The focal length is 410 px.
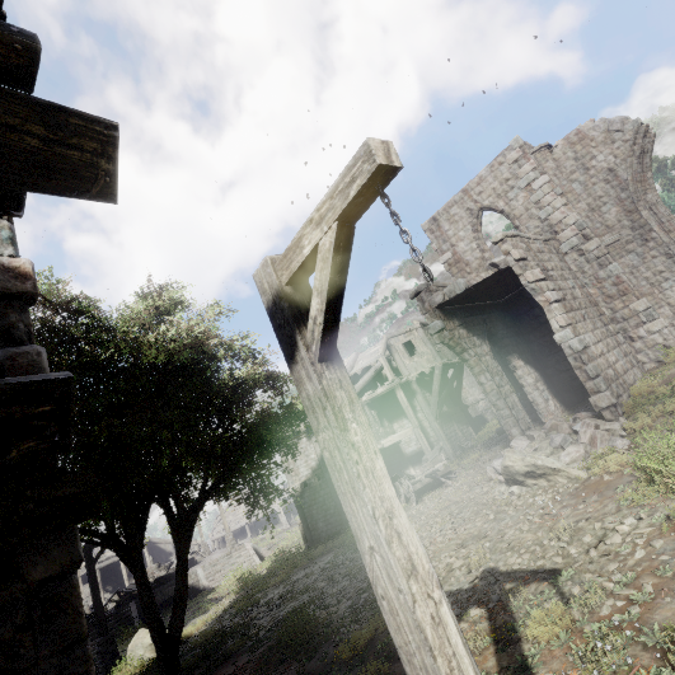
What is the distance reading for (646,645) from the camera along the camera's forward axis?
15.1 ft

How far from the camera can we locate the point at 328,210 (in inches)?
98.0

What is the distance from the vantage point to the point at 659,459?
24.8 ft

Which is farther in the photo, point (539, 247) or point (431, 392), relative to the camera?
point (431, 392)

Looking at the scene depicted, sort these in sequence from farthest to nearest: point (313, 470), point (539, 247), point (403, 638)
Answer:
point (313, 470) > point (539, 247) > point (403, 638)

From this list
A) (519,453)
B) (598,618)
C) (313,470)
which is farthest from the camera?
(313,470)

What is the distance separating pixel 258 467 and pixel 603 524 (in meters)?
8.80

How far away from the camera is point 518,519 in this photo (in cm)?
936

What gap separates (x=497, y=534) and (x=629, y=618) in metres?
4.27

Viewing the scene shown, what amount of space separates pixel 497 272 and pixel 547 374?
6.25 metres

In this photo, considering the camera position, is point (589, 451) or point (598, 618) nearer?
point (598, 618)

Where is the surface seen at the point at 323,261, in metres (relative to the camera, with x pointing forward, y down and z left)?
(2.63, -0.51, 0.09)

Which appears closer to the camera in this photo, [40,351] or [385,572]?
[385,572]

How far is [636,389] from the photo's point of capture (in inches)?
511

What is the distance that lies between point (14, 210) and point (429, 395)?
2535 cm

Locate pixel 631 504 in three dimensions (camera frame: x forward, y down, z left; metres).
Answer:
(7.39, 2.89, -5.15)

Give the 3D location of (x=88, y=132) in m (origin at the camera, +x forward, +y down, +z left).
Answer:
(2.18, -1.14, 1.39)

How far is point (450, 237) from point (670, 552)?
1657cm

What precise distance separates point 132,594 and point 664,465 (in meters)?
35.0

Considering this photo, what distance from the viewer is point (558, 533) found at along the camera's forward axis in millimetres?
7529

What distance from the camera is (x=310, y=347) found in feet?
9.44

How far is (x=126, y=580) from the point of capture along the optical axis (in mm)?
41794

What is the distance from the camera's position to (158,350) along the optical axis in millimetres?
9199
